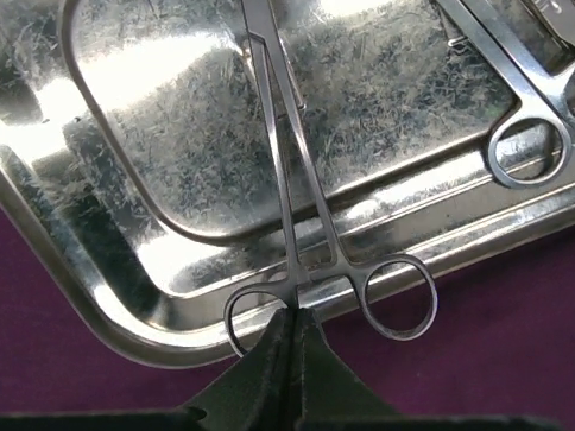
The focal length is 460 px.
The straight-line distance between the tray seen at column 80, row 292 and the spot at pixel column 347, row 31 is 0.13 meters.
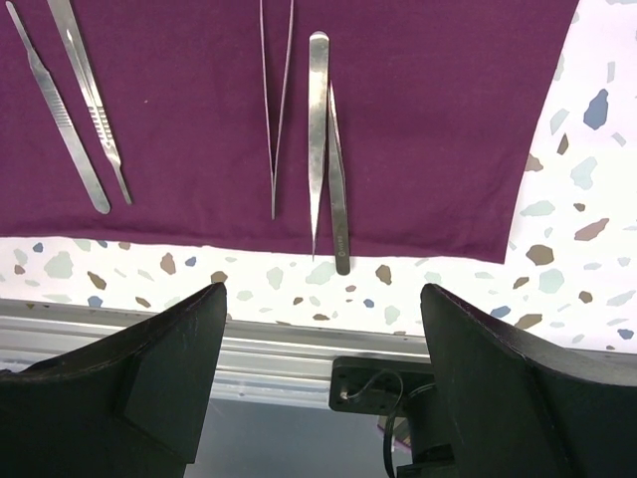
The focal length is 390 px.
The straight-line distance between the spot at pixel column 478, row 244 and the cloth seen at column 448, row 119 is 0.08 meters.
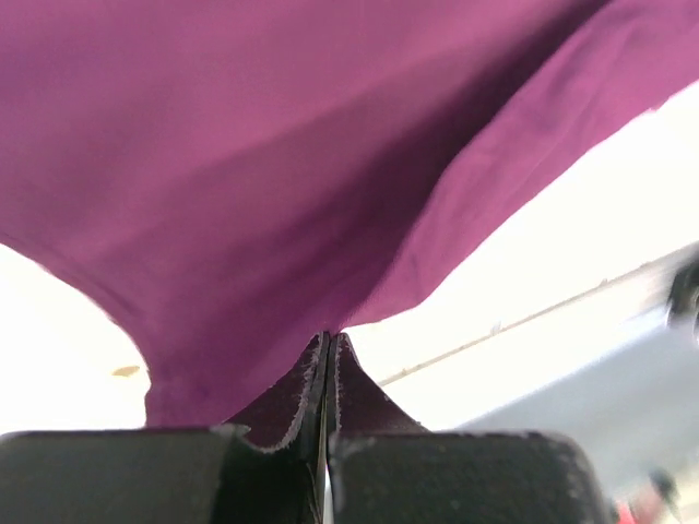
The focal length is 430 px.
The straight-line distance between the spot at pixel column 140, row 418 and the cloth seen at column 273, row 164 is 0.19 meters.
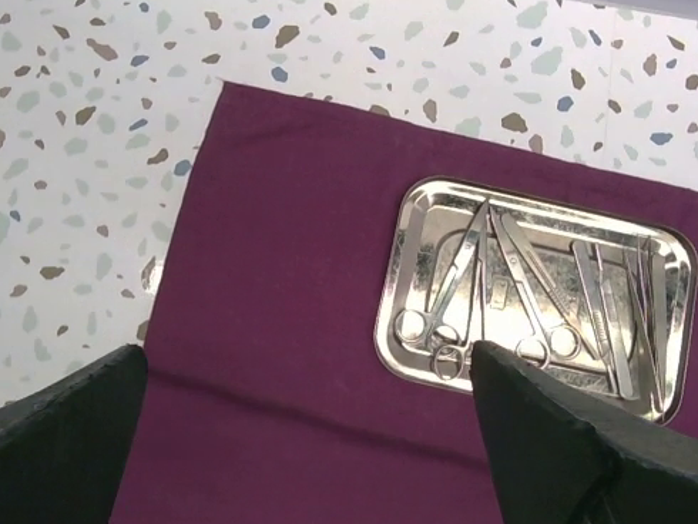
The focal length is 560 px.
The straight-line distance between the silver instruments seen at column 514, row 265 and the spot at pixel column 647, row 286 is 0.11 meters.
